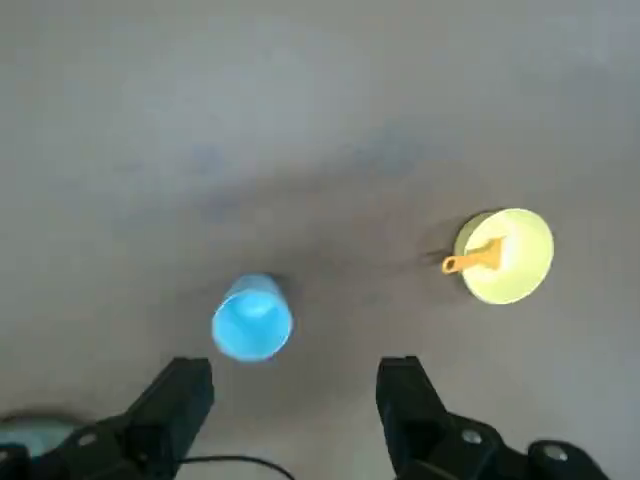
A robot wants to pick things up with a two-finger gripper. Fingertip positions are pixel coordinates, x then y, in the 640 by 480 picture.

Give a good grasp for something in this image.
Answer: [[477, 301], [482, 241]]

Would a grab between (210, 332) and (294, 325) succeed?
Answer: Yes

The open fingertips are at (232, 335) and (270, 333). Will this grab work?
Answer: No

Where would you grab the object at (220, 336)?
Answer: [[213, 298], [291, 298]]

